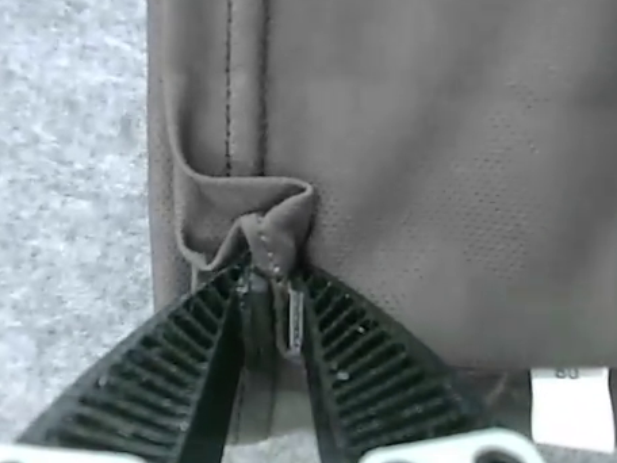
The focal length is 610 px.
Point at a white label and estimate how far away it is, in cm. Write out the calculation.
Location: (568, 405)
Edges: (532, 410), (613, 410)
Span in pixels = 613 - 532 = 81 px
Physical span: about 1.6 cm
Depth = focal length * physical span / span in pixels = 610 * 1.6 / 81 = 12.0 cm
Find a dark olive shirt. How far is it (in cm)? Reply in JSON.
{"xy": [460, 92], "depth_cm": 11.3}
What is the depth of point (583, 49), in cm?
11.0
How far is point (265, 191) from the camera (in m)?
0.115
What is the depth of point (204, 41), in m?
0.110
